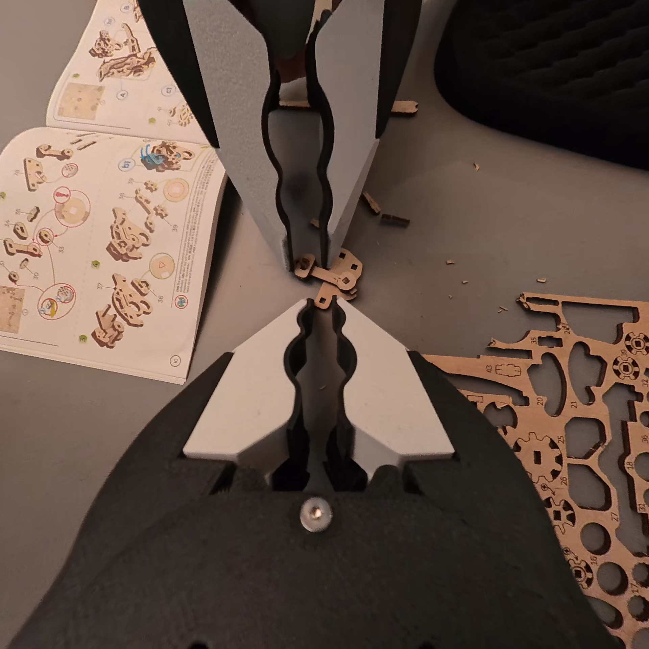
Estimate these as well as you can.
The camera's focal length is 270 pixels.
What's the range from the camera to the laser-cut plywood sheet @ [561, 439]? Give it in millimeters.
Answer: The depth is 133 millimeters.
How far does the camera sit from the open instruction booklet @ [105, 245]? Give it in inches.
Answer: Roughly 6.2 inches from the viewpoint.
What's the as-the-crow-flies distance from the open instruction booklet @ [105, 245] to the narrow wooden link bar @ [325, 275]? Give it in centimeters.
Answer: 12.8 centimeters or so.
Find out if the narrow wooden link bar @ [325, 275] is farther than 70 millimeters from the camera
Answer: yes
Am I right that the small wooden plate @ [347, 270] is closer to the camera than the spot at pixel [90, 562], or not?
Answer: no
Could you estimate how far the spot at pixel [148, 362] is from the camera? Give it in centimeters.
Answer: 15.3 centimeters.
